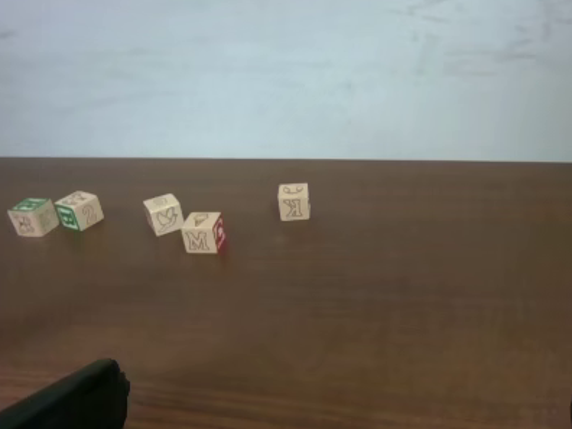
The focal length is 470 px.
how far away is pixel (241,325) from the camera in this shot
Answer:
36.8 cm
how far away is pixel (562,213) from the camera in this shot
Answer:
45.6 cm
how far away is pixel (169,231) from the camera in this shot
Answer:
50.6 cm
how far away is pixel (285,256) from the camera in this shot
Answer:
44.4 cm
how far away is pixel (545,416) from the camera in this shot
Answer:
26.2 cm
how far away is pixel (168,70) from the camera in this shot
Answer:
62.8 cm
